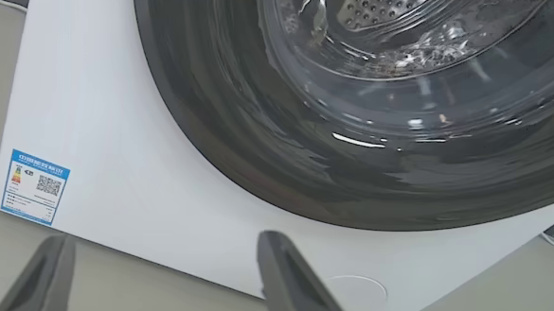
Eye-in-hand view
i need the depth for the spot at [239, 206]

17.8 in.

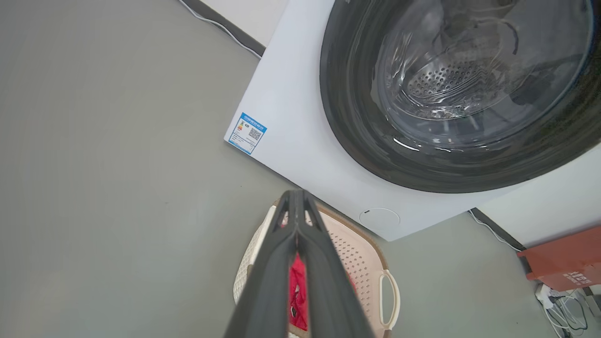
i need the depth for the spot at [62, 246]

11.5 in.

